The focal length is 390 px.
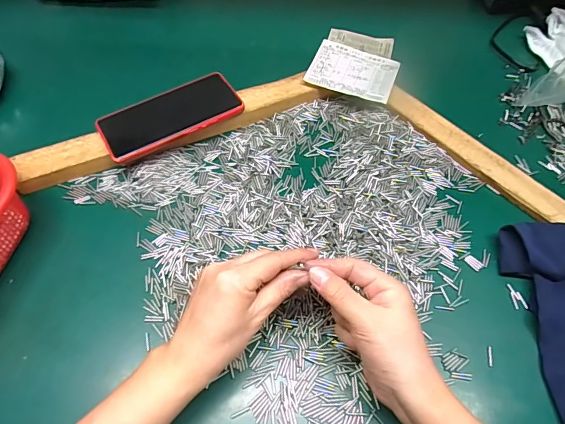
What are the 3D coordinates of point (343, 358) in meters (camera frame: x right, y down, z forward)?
(0.056, 0.133, 0.356)

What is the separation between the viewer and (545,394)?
1.114 feet

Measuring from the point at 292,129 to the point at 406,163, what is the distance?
0.15m

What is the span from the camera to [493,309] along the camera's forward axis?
381 millimetres

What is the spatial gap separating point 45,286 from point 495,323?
17.41 inches

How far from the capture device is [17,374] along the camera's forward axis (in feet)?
1.13

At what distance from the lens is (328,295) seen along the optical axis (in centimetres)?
29.6

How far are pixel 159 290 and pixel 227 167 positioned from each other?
16.2 centimetres

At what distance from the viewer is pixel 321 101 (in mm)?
513

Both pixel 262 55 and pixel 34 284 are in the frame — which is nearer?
pixel 34 284

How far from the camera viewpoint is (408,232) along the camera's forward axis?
41.9 cm

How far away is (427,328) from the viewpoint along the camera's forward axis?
0.37 m

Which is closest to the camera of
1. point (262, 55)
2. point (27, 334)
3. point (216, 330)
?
point (216, 330)

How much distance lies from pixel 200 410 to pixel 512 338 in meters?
0.29

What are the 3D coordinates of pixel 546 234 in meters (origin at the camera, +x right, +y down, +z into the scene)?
(0.267, 0.023, 0.395)

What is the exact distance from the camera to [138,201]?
0.44 meters

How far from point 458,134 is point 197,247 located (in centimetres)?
33.7

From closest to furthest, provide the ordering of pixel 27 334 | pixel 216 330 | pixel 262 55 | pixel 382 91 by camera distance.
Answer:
pixel 216 330 < pixel 27 334 < pixel 382 91 < pixel 262 55

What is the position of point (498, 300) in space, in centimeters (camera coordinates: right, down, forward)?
(21.4, 8.7, 38.7)

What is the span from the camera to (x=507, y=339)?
14.39 inches

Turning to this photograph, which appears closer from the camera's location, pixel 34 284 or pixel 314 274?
pixel 314 274

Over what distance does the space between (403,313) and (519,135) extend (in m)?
0.34

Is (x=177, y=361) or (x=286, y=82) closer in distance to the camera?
(x=177, y=361)
